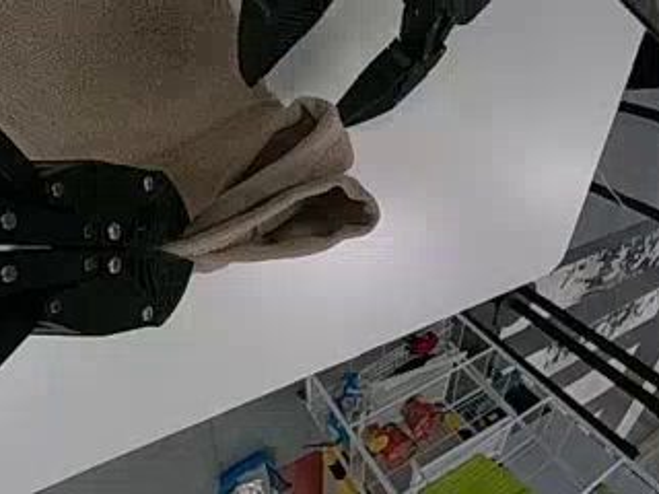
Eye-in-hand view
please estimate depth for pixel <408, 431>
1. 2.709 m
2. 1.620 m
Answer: 2. 1.620 m
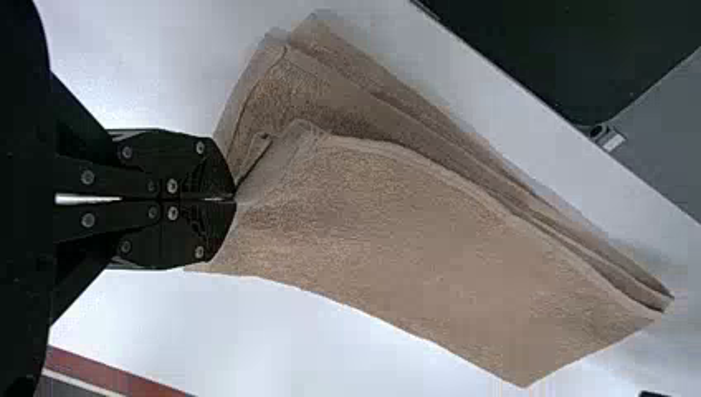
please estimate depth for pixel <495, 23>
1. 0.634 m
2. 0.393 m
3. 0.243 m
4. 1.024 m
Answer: 1. 0.634 m
